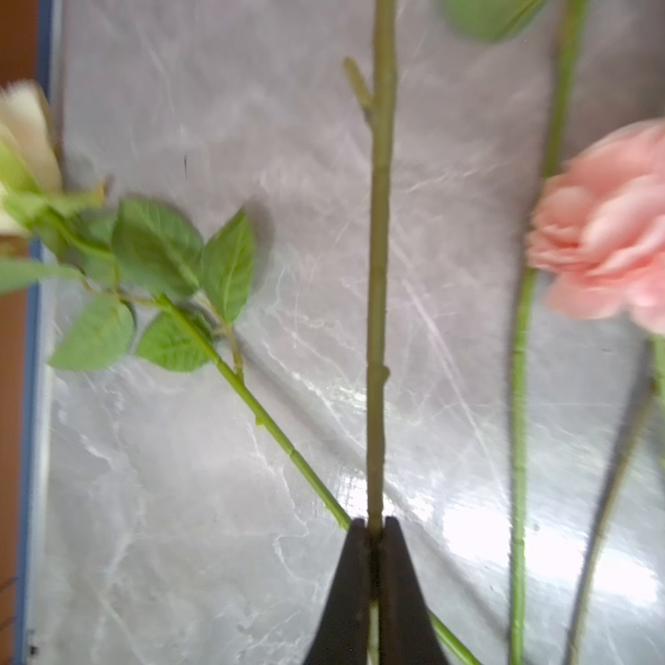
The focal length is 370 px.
Q: Looking at the green leaf near [98, 338], how wide is it? No need to be exact.
A: 34 mm
Q: Say how far the green leaf near [98, 338] is from the pink rose stem near [563, 75]. No need to be exact.
A: 261 mm
Q: Let me know the length of the green leaf near [98, 338]. No need to be exact.
A: 48 mm
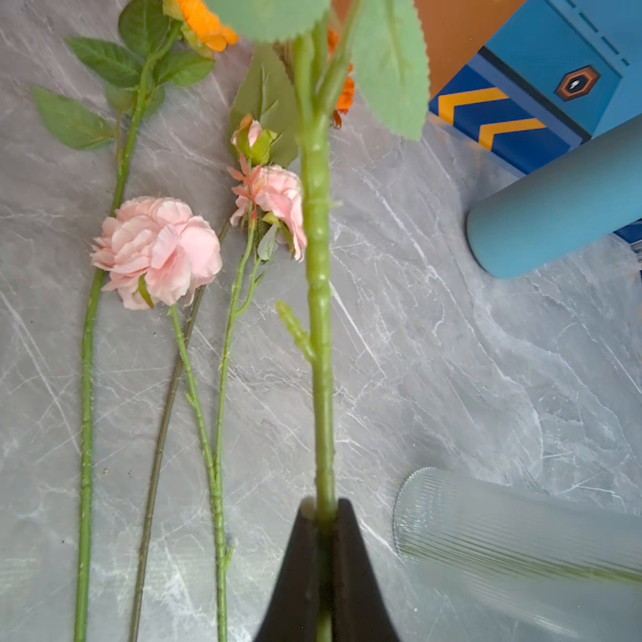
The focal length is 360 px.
Q: Looking at the pink flower near [158, 244], how wide is it? No need to be exact.
A: 66 mm
Q: Say how far the pink flower near [158, 244] is from the stem near [176, 375]. No need to be exact.
A: 87 mm
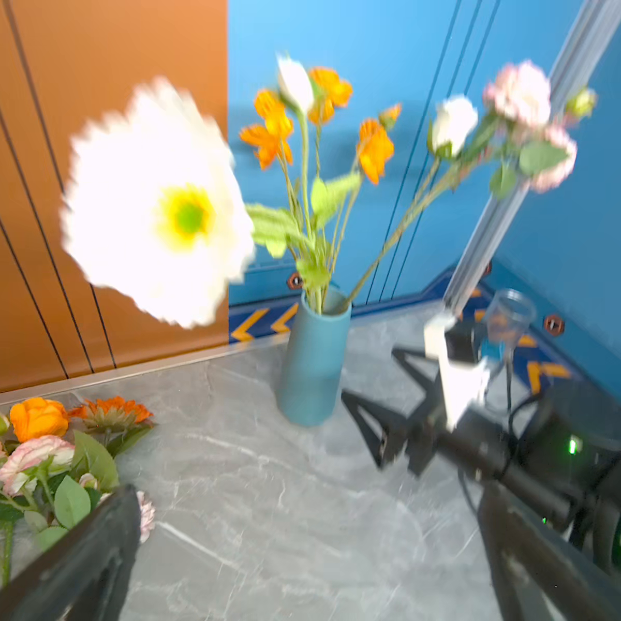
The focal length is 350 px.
Q: Looking at the blue vase, how wide is it? No need to be exact.
A: 84 mm
